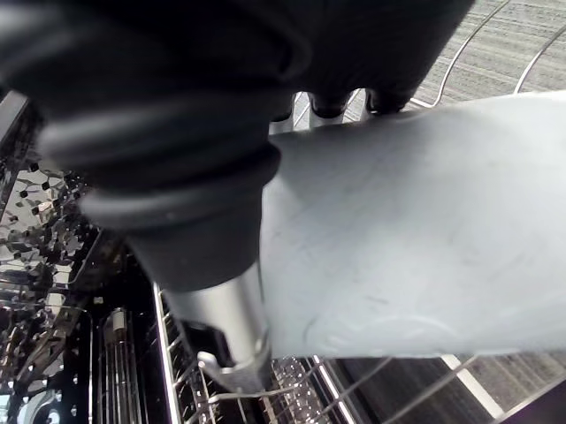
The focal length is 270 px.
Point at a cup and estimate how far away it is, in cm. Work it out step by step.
Position in the image: (416, 230)
Endpoints: (413, 113), (413, 357)
Size in the image = 357 - 113 = 244 px
Physical size ≈ 7.4 cm
Depth = focal length * physical size / size in the image = 270 * 7.4 / 244 = 8.2 cm
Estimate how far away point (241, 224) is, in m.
0.058
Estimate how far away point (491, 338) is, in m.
0.074
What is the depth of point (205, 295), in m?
0.064
